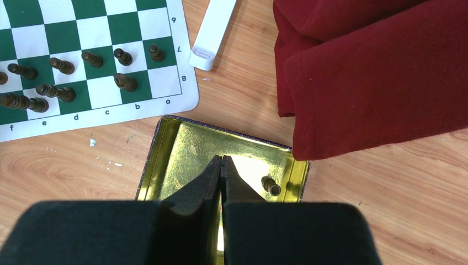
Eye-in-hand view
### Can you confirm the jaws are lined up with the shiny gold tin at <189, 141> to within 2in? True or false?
False.

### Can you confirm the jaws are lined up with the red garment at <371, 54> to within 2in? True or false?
False.

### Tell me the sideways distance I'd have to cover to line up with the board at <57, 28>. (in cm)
21 left

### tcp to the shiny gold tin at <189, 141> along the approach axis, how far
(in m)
0.10

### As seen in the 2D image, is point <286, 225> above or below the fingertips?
Below.

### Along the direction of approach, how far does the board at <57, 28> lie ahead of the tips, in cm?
20

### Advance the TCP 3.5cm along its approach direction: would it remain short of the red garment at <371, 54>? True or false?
False.

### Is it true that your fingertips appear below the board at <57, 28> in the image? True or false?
True.

